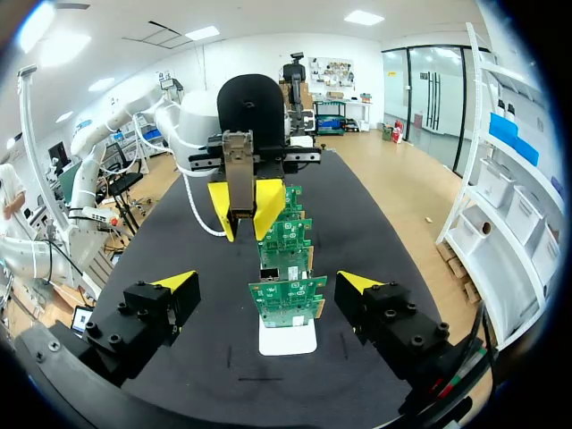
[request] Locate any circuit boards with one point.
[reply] column 288, row 300
